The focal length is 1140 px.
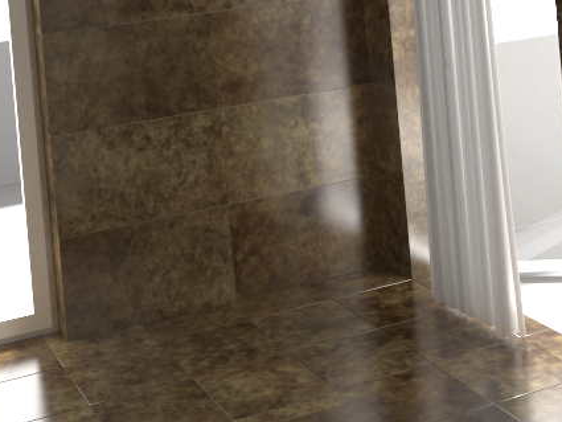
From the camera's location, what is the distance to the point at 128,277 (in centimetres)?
430

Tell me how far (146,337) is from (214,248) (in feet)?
1.35

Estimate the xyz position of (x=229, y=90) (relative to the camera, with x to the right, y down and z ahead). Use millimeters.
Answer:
(-191, -434, 4298)

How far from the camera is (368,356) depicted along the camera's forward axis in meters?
3.93

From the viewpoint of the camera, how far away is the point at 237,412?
3633 millimetres

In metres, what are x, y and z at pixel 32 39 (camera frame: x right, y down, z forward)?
(-0.89, -0.59, 4.07)

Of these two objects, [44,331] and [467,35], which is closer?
[467,35]

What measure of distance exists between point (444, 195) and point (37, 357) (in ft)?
4.87

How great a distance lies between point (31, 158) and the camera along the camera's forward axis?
4153 millimetres

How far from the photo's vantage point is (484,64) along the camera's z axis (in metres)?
3.69

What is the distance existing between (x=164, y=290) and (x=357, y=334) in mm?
733

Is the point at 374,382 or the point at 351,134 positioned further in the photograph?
the point at 351,134

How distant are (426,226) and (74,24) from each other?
154 cm

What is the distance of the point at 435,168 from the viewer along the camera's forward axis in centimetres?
413

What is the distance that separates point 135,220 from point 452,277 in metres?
1.13

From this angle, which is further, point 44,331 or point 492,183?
point 44,331

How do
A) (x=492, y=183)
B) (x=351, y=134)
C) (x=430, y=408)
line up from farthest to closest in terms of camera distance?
(x=351, y=134)
(x=492, y=183)
(x=430, y=408)

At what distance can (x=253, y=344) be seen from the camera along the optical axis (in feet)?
13.4

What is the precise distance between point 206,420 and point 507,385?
2.89ft

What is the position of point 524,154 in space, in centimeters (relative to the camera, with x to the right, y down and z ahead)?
(91, -21, 442)

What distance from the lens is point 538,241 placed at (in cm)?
451

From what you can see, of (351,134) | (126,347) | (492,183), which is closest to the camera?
(492,183)

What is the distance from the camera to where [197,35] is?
13.8ft
